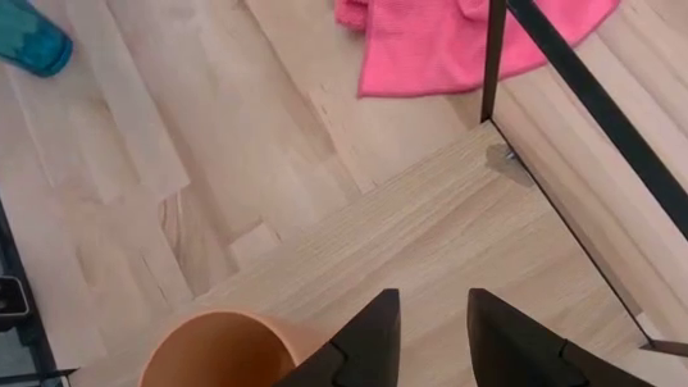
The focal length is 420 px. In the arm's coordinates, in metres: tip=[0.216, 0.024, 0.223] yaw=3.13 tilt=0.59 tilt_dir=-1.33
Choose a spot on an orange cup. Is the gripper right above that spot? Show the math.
Orange cup: at (218, 353)
Spot straight below the gripper: (463, 317)
Gap right in the picture ≈ -0.138 m
Gap up in the picture ≈ -0.022 m
Picture right, in the arm's axes = (cos(yaw), sin(yaw)) = (cos(3.13), sin(3.13)) = (-1.000, 0.012)
Picture up, in the arm's axes = (-sin(yaw), cos(yaw)) = (-0.012, -1.000)
Move = gap right × picture right + gap up × picture up = -0.138 × (-1.000, 0.012) + (-0.022) × (-0.012, -1.000) = (0.138, 0.020) m
New position = tip + move = (0.216, 0.024) + (0.138, 0.020) = (0.354, 0.044) m
Distance to move = √(0.138² + 0.020²) = 0.139 m
Lined up (within 0.02 m)? 0.139 ≥ 0.02, so no
